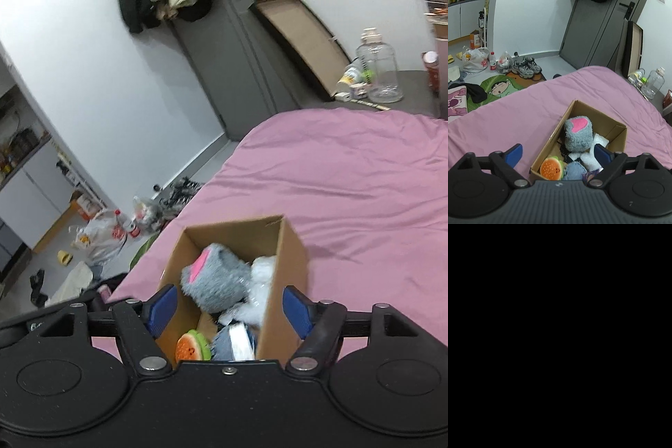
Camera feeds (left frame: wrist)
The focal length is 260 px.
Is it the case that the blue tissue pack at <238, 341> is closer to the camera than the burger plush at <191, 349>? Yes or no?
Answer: Yes.
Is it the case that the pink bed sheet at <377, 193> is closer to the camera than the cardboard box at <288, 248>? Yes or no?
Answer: No.
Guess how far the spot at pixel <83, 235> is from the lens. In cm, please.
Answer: Maybe 126 centimeters.
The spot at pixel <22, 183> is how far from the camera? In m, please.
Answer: 1.77 meters or so.
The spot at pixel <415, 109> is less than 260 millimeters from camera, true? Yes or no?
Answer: No.
